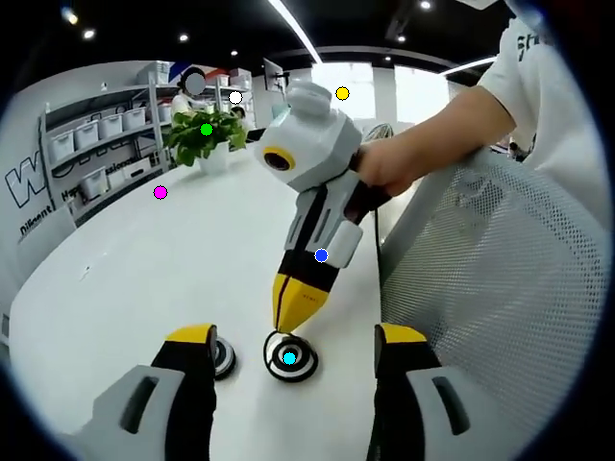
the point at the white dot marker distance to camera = 361.0 cm
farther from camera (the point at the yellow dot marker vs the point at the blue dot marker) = the point at the yellow dot marker
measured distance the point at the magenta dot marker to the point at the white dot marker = 421.2 cm
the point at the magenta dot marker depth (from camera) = 69.2 cm
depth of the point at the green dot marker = 65.8 cm
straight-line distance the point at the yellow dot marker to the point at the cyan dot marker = 578.8 cm
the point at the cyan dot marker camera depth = 14.8 cm
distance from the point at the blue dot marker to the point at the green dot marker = 77.8 cm
